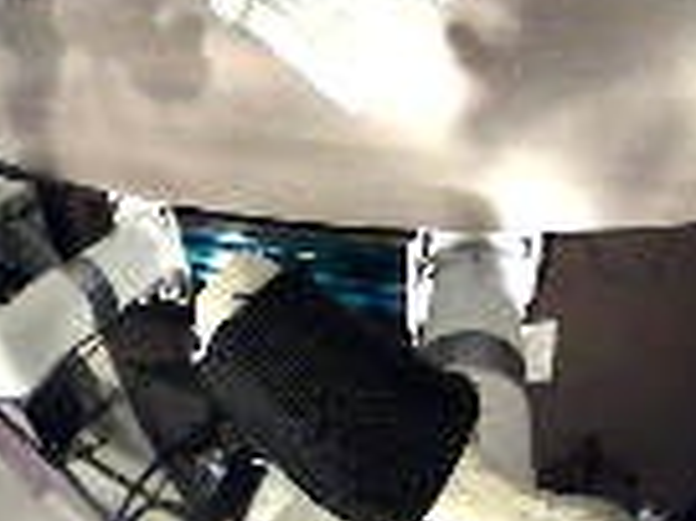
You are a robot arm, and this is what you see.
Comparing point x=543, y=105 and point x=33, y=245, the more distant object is point x=33, y=245.
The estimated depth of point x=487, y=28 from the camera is 230 millimeters.
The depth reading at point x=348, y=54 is 257 millimeters.
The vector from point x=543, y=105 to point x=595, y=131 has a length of 44 millimeters.
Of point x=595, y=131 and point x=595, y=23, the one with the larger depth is point x=595, y=131.
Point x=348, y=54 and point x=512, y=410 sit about 279 millimeters from each other.
